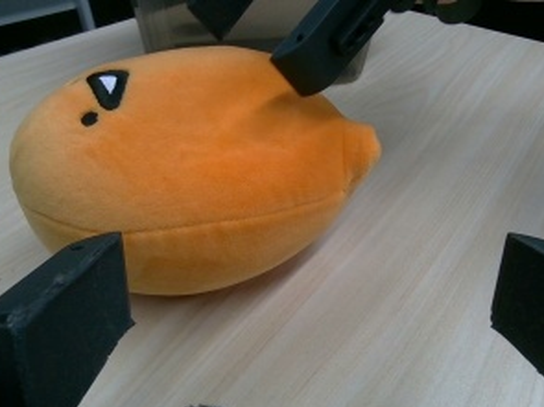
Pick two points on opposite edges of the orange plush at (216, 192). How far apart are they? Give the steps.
True size ~ 11.0 cm
Edge pixels: (65, 85), (298, 250)
Size in pixels = sqrt((298 - 65)**2 + (250 - 85)**2) = 286 px
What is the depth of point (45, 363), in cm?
6.1
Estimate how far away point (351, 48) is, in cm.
14.0
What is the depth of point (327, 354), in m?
0.183
